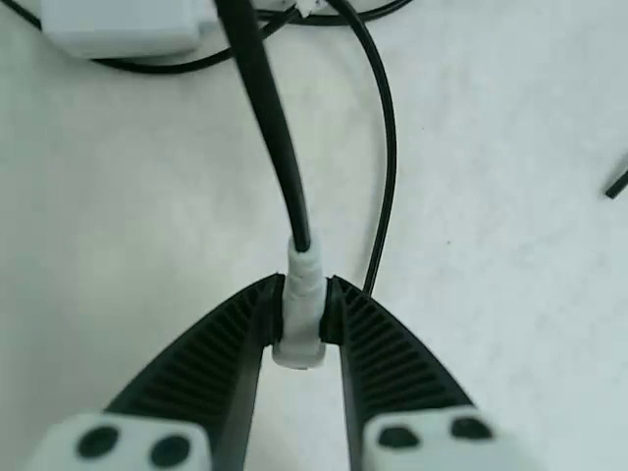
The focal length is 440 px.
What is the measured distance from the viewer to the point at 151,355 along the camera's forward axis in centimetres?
20.2

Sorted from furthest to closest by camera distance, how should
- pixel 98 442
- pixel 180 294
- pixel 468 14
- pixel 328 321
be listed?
pixel 180 294, pixel 468 14, pixel 328 321, pixel 98 442

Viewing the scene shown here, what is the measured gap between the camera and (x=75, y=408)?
20.7 cm

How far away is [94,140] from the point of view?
0.181 meters

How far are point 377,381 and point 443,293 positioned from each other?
0.364ft

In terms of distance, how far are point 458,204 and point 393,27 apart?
0.246 ft

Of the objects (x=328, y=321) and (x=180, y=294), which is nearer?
(x=328, y=321)

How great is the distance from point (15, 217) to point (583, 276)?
0.246 m

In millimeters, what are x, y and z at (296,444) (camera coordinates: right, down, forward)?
(-13, 99, 211)

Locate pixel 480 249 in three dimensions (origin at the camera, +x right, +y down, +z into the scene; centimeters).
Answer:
(6.8, 0.6, 19.1)

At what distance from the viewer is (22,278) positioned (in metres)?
0.194

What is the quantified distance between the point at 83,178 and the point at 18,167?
2.7 cm

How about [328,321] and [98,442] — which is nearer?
[98,442]

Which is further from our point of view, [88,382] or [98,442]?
[88,382]

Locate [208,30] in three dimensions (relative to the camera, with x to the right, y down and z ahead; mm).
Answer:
(-44, -79, 171)

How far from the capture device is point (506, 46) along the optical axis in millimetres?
173

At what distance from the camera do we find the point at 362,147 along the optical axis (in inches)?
7.16

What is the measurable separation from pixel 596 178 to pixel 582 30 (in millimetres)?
58

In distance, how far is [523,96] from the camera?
17.7cm

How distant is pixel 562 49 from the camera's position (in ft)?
0.568

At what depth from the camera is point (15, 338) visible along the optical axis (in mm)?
200

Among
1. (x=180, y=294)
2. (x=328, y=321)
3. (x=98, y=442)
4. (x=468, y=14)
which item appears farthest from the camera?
(x=180, y=294)

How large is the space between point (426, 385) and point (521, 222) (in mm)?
123
